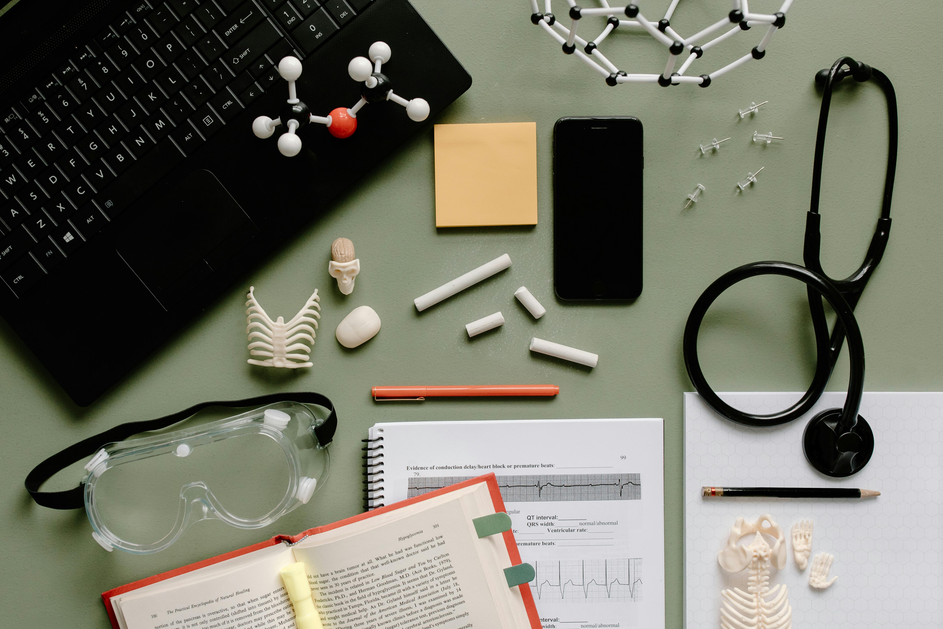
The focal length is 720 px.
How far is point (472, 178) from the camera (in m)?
0.543
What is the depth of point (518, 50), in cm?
54.6
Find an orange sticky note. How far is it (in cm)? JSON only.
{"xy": [486, 174], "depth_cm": 54.3}
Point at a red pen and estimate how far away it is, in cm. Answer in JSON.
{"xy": [461, 390], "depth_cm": 54.8}
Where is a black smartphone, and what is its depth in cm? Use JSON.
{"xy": [597, 208], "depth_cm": 54.3}
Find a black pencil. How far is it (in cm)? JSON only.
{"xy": [784, 492], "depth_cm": 54.7}
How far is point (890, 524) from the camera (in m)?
0.549
